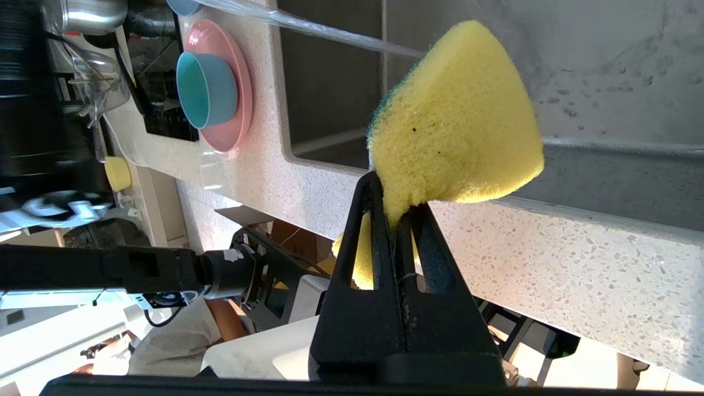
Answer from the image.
depth order pixel (144, 110) vs the salmon plate at (233, 126) - farther: pixel (144, 110)
lens-to-teal bowl at (206, 87) distance: 501 mm
pixel (621, 176) distance from lens: 330 mm
